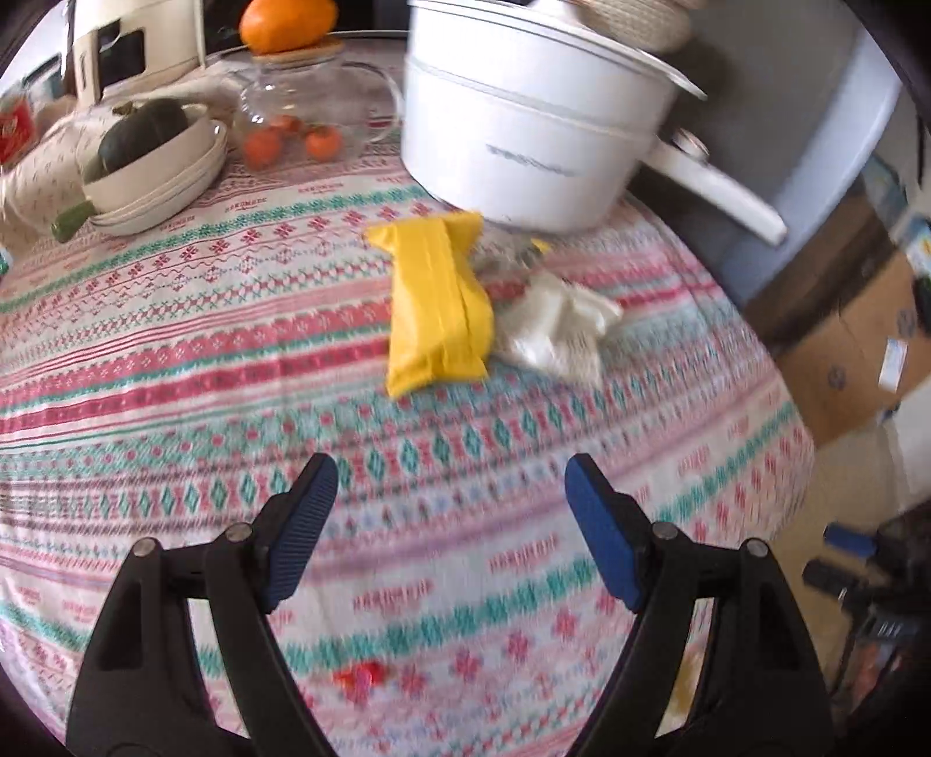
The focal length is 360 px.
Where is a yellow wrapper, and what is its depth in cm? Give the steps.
Position in the image: (441, 311)
Edge pixels: (392, 309), (487, 296)
Apparent span = √((487 − 392)² + (309 − 296)²) = 96 px
Real span ≈ 5.1 cm
Depth = focal length × real span ÷ apparent span = 360 × 5.1 ÷ 96 = 19.1 cm
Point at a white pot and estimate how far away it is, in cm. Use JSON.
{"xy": [531, 119], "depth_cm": 18.1}
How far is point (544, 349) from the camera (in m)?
0.195
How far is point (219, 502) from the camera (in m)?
0.146
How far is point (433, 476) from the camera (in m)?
0.177
